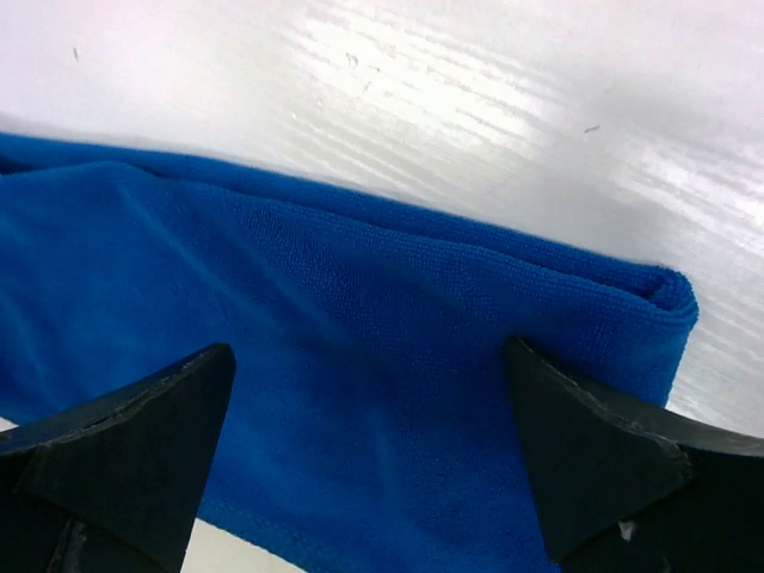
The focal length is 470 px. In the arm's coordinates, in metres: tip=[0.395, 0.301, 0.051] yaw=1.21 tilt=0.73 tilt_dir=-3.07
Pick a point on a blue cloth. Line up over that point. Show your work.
Blue cloth: at (394, 309)
Going straight down, the gripper lands at: (377, 342)
Gap right in the image ~ 0.006 m
Gap up in the image ~ 0.012 m
Image right, in the arm's axes = (cos(yaw), sin(yaw)) = (cos(1.21), sin(1.21)) = (0.353, 0.936)
Image up, in the arm's axes = (-sin(yaw), cos(yaw)) = (-0.936, 0.353)
Move = gap right * image right + gap up * image up = 0.006 * (0.353, 0.936) + 0.012 * (-0.936, 0.353) = (-0.009, 0.010) m
Target = tip + move = (0.395, 0.301) + (-0.009, 0.010) = (0.386, 0.311) m
Distance to move = sqrt((-0.009)**2 + 0.010**2) = 0.013 m
Lined up already (within 0.02 m)? 0.013 < 0.02, so yes
